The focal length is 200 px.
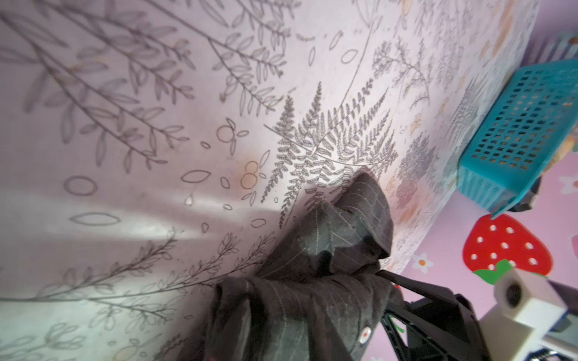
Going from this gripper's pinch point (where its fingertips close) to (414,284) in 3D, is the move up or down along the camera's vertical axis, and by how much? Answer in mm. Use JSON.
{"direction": "down", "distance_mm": 42}

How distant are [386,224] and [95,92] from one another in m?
0.197

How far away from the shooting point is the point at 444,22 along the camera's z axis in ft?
0.470

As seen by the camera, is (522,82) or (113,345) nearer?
(113,345)

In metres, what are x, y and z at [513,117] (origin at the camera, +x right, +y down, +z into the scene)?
(0.421, -0.122, 0.366)

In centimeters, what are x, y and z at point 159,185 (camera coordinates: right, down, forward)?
(-4.2, -0.1, 7.0)

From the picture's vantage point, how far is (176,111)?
6.3 centimetres

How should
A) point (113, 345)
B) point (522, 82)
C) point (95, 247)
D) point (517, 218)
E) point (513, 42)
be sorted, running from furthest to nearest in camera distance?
point (517, 218), point (522, 82), point (513, 42), point (113, 345), point (95, 247)

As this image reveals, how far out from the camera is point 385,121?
151mm

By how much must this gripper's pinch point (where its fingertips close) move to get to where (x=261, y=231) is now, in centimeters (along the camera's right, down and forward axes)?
(-1.1, -2.8, 2.1)

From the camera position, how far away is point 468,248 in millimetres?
602

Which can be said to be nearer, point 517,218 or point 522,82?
point 522,82

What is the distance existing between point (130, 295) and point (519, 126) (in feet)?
1.879

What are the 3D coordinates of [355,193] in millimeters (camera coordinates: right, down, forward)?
(57, 3, 153)

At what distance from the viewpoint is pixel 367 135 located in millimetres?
143

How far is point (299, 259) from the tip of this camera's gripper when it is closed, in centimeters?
3.5

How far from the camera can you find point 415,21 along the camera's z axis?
121 mm

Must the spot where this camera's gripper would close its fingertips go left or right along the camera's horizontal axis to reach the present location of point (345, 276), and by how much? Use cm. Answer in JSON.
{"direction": "right", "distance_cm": 4.7}

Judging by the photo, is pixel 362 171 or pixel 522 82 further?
pixel 522 82

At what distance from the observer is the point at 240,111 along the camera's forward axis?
7.7 cm

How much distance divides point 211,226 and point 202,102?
49mm

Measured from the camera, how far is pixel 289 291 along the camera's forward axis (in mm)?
104

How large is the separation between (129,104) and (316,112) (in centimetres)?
7.6

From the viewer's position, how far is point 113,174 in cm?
6.0

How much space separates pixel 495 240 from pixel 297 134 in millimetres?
779

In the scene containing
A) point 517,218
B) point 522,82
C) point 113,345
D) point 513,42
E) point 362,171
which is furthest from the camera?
point 517,218

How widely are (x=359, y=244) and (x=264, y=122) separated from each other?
12.2 cm
